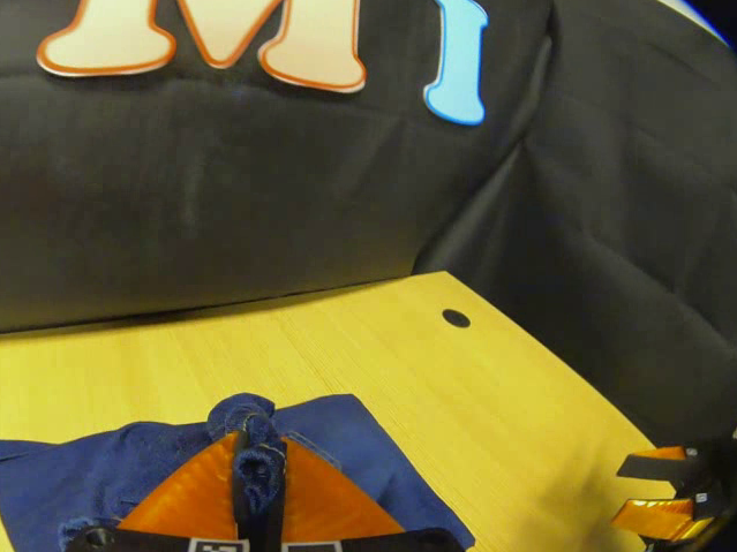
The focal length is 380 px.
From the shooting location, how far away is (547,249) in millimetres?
717

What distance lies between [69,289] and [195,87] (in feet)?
0.885

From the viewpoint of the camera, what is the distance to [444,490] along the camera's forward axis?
30.2 centimetres

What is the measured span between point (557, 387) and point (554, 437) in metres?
0.123

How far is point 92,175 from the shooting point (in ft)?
0.799

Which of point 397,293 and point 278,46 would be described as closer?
point 278,46

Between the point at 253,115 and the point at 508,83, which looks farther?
the point at 508,83

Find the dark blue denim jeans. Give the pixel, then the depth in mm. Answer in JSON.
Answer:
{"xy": [73, 475], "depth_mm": 184}

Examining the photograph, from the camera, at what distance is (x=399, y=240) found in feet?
2.035

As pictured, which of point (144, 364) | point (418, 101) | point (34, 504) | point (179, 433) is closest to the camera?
point (34, 504)

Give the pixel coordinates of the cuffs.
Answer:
(255, 464)

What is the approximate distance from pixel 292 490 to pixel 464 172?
0.622m

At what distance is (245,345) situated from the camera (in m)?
0.418

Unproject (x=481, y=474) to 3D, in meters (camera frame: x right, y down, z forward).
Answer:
(0.137, 0.231, 0.331)

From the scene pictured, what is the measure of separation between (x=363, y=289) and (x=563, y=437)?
16.37 inches

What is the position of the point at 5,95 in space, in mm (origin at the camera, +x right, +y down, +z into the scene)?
(-256, -170, 142)

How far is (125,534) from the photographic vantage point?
5.1 cm

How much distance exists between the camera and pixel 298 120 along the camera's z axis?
35.2 centimetres

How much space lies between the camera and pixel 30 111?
0.551ft
